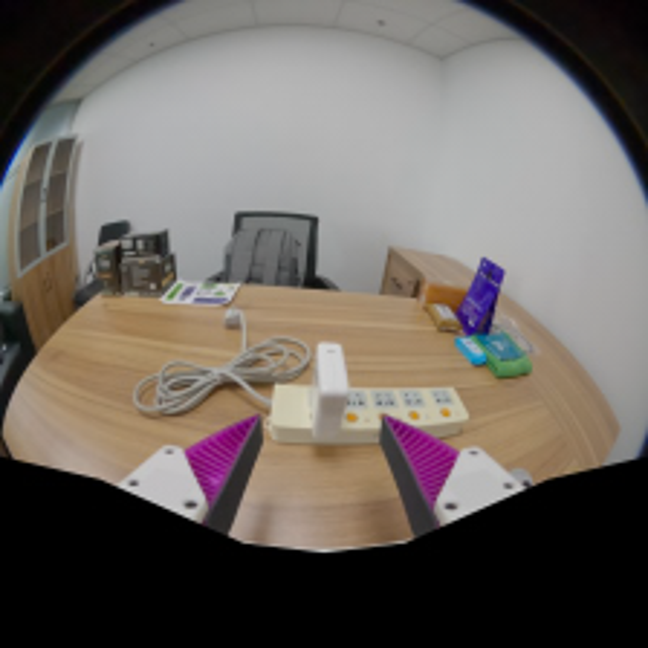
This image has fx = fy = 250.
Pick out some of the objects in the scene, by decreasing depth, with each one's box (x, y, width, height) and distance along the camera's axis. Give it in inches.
- black office chair: [208, 211, 130, 78], 45.1 in
- gray backpack: [223, 229, 81, 57], 39.6 in
- purple bag: [457, 257, 46, 79], 21.7 in
- dark cardboard box: [122, 255, 54, 43], 19.9 in
- blue packet: [454, 338, 32, 26], 19.3 in
- dark cardboard box: [122, 229, 49, 28], 18.6 in
- white power adapter: [223, 307, 17, 23], 18.2 in
- green packet: [472, 333, 60, 46], 17.6 in
- coiled gray cable: [133, 310, 179, 107], 12.5 in
- white power strip: [266, 385, 203, 61], 11.8 in
- white power adapter: [312, 341, 38, 99], 8.5 in
- white power strip: [434, 448, 90, 78], 2.7 in
- white power strip: [119, 446, 89, 75], 2.7 in

